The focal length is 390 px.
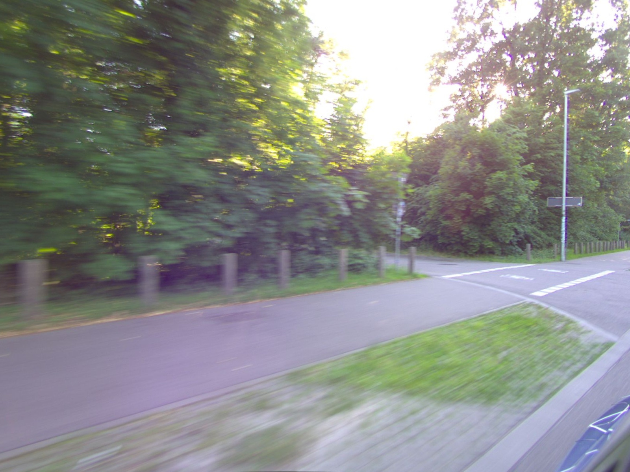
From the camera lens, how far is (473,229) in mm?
20168

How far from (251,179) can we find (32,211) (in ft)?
13.0

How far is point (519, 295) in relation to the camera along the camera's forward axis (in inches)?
359

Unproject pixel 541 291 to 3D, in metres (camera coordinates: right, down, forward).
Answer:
(5.45, 1.29, 9.88)

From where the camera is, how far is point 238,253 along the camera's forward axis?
29.5 ft

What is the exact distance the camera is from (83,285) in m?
6.80

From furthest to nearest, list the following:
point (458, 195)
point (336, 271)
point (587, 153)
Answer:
point (587, 153) → point (458, 195) → point (336, 271)

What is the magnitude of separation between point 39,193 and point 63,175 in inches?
36.6

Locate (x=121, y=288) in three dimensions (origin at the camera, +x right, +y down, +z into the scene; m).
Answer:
(-3.61, 0.95, 7.05)

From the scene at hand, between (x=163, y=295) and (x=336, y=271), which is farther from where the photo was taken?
(x=336, y=271)

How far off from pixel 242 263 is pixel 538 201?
68.5 feet

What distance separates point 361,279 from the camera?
1024 centimetres

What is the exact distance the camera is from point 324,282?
366 inches

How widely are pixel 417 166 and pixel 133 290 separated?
85.6 ft

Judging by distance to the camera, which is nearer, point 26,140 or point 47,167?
point 47,167

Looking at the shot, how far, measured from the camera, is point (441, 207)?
21.1 meters

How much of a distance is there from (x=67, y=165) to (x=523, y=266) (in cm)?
1524

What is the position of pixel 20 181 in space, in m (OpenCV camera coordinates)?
(-4.26, -0.76, 5.36)

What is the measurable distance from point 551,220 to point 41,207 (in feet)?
87.5

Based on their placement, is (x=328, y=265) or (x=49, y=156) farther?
(x=328, y=265)

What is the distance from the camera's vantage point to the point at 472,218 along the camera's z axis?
20.8m

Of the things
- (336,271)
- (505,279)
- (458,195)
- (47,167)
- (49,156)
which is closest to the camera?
(47,167)

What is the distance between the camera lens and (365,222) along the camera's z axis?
12.4 meters
